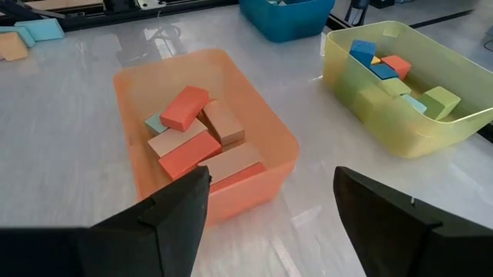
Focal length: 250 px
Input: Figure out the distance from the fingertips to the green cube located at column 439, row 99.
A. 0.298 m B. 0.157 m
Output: A. 0.298 m
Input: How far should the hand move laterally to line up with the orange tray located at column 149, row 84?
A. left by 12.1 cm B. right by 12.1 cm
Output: A. left by 12.1 cm
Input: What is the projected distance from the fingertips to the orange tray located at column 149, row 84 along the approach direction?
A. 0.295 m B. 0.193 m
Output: B. 0.193 m
